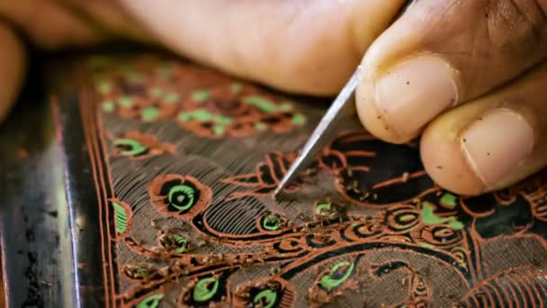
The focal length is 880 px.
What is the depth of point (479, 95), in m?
0.126
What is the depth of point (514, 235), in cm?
12.3
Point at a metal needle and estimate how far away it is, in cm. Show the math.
Location: (323, 131)
Edges: (276, 197), (360, 69)
Apparent span = sqrt((360 - 276)^2 + (197 - 69)^2) = 153 px
True span ≈ 2.2 cm
Distance = focal length * true span / apparent span = 880 * 2.2 / 153 = 12.7 cm
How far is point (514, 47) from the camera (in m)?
0.126
